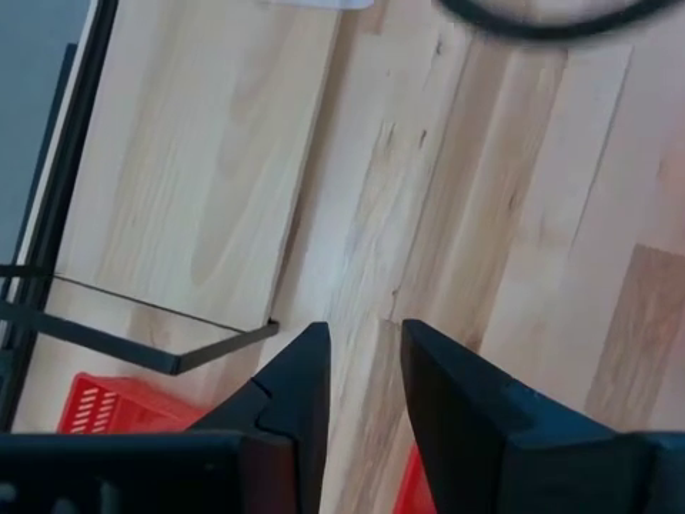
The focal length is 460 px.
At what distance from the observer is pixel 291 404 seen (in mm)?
66

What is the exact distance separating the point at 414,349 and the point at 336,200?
12.61 inches

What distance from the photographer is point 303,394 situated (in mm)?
69

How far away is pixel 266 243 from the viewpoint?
0.36m

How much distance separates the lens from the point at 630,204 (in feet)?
1.21

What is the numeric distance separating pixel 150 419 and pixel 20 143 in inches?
56.16

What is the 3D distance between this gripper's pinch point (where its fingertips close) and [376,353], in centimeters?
29.3

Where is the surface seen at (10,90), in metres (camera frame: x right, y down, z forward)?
(-1.079, -0.541, 1.444)

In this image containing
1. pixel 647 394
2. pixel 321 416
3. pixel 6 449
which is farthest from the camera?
pixel 647 394

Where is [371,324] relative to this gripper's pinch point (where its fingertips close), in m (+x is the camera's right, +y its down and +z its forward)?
(0.020, 0.038, 0.287)

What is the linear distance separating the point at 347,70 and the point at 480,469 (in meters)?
0.39

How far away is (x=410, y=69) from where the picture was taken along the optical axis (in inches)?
15.75

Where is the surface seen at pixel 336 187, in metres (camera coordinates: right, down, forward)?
(-0.006, -0.060, 0.405)

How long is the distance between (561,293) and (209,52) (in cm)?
34.8

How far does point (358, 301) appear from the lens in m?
0.40

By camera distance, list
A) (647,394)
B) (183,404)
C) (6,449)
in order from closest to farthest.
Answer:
(6,449) < (647,394) < (183,404)

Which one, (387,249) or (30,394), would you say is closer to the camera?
(387,249)

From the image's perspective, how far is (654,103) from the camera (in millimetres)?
370

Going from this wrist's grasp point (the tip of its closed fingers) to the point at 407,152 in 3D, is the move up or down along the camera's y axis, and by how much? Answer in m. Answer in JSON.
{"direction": "up", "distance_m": 0.109}

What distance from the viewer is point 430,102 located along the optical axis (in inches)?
15.61

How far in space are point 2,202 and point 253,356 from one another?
1.48 m

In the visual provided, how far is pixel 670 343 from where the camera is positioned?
362 millimetres

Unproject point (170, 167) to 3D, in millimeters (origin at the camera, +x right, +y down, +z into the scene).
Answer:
(-144, -74, 379)

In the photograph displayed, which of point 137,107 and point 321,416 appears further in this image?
point 137,107

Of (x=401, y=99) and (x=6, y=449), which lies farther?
(x=401, y=99)

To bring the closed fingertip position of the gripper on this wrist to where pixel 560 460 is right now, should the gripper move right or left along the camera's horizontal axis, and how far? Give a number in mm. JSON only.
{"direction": "right", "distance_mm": 17}

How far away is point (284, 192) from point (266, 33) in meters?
0.13
